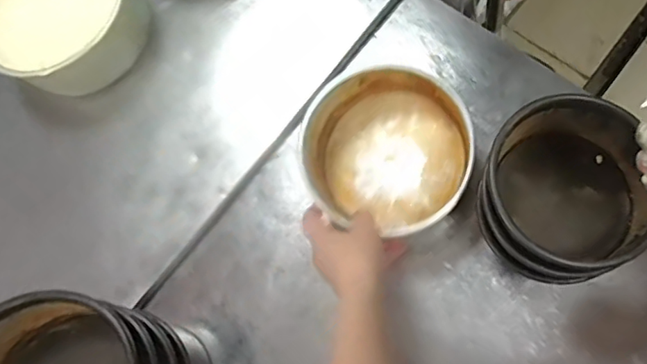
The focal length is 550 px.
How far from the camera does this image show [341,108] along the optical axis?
66.7cm

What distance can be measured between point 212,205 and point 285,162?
0.102 meters

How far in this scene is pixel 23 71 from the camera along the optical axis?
73.2 cm

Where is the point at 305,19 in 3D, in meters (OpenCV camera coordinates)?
(-0.016, -0.209, 0.743)

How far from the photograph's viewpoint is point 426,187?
2.098 ft

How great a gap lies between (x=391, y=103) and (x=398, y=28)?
11.6 centimetres

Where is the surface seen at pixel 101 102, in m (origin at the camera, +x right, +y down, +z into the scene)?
(-0.283, -0.103, 0.817)

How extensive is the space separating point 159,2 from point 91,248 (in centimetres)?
32.8

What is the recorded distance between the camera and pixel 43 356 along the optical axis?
571 mm

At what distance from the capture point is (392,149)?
65.7cm

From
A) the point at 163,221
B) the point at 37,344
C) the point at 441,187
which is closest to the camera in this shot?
the point at 37,344

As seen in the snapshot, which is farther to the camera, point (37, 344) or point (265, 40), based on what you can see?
point (265, 40)

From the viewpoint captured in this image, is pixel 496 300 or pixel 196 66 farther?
pixel 196 66

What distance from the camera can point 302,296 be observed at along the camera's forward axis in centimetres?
64.4

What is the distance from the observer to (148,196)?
74.1 cm

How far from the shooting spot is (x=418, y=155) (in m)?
0.648

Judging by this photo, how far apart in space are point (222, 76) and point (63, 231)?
0.914 feet

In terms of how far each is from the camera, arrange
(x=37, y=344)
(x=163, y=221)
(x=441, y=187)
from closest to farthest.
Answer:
(x=37, y=344) < (x=441, y=187) < (x=163, y=221)

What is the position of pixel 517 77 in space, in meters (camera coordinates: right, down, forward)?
(0.241, -0.130, 0.653)

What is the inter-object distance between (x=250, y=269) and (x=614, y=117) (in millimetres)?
439

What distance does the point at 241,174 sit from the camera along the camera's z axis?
713mm

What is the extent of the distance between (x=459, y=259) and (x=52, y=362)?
0.411 m
